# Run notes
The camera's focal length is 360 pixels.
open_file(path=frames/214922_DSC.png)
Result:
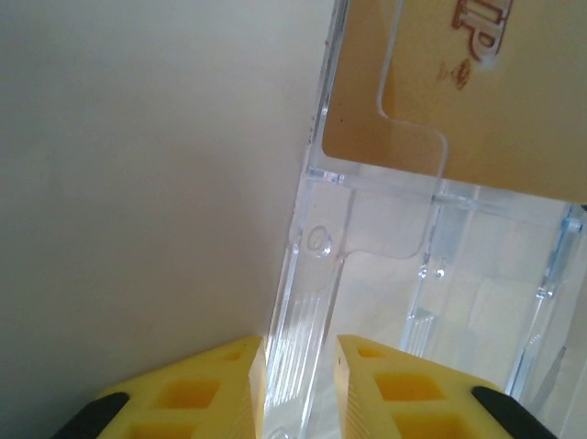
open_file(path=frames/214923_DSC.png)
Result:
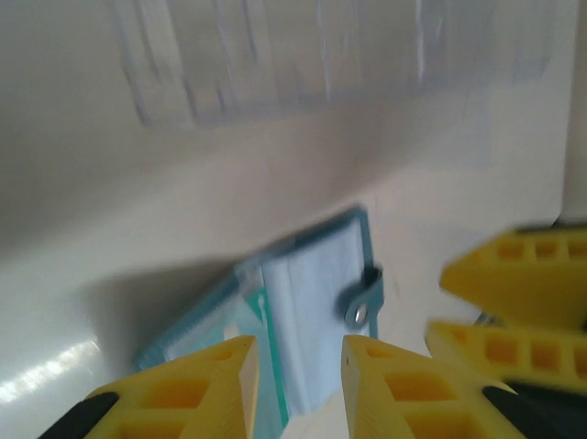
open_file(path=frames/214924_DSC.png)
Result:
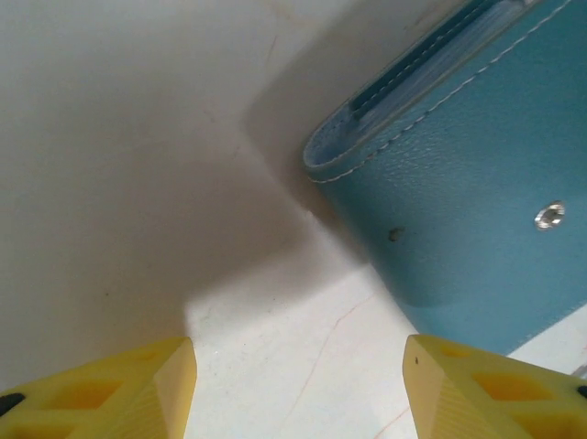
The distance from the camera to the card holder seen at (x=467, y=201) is nine centimetres.
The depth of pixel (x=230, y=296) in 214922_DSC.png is eight centimetres.
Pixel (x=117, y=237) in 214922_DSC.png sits six centimetres from the camera.
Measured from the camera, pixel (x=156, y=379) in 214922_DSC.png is seven centimetres away.
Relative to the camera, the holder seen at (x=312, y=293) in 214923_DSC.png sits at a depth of twenty centimetres.
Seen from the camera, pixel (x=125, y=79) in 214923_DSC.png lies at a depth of thirteen centimetres.
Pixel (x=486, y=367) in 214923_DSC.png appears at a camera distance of twelve centimetres.
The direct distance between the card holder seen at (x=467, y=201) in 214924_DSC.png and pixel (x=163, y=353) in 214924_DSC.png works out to eight centimetres.
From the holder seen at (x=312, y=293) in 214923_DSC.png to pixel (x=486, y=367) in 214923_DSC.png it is ten centimetres.
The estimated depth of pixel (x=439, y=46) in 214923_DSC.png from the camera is twenty-five centimetres.
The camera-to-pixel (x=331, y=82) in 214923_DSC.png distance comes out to nineteen centimetres.
